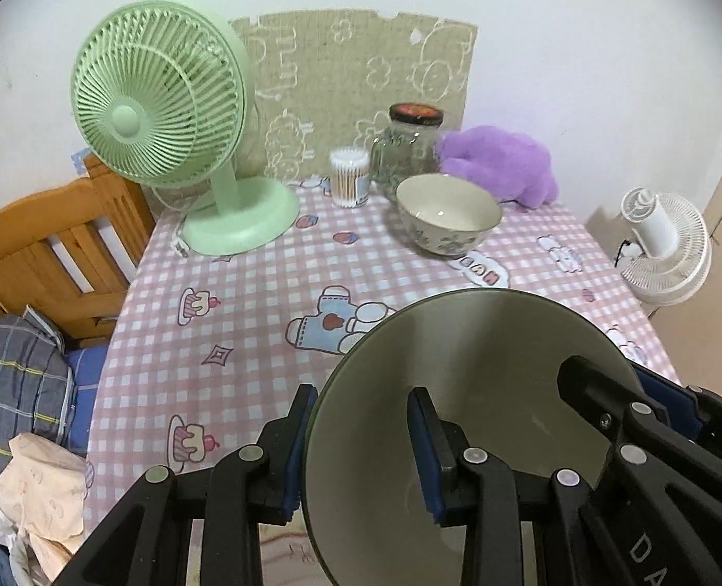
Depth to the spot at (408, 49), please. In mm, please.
Roughly 361 millimeters.
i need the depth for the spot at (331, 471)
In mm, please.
Roughly 83 millimeters.
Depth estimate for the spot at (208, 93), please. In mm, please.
Roughly 198 millimeters.
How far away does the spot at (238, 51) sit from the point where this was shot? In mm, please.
Roughly 187 millimeters.
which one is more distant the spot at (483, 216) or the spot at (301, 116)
The spot at (301, 116).
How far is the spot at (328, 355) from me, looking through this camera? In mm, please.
Roughly 287 millimeters.
